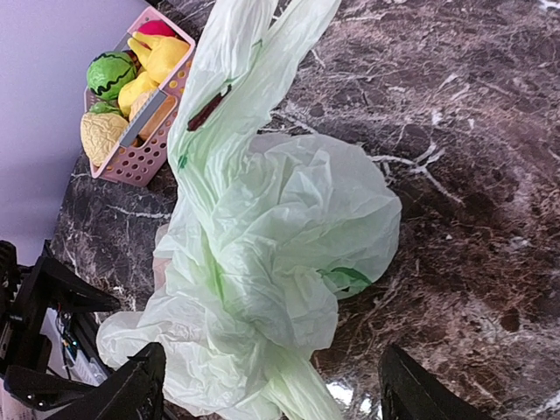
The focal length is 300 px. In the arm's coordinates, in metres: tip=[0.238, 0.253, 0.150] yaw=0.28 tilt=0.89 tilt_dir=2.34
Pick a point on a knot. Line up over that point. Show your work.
Knot: at (254, 324)
Where the gripper would land: (366, 327)
Gap right in the picture ≈ -0.011 m
Gap up in the picture ≈ 0.013 m
Picture right, in the arm's axes = (cos(yaw), sin(yaw)) = (cos(0.28), sin(0.28)) = (0.961, 0.276)
Picture up, in the arm's axes = (-sin(yaw), cos(yaw)) = (-0.276, 0.961)
Move = gap right × picture right + gap up × picture up = -0.011 × (0.961, 0.276) + 0.013 × (-0.276, 0.961) = (-0.014, 0.009) m
Target = tip + move = (0.238, 0.253) + (-0.014, 0.009) = (0.224, 0.262) m
Distance to move = √((-0.014)² + 0.009²) = 0.017 m
Already lined up (within 0.02 m)? 0.017 < 0.02, so yes
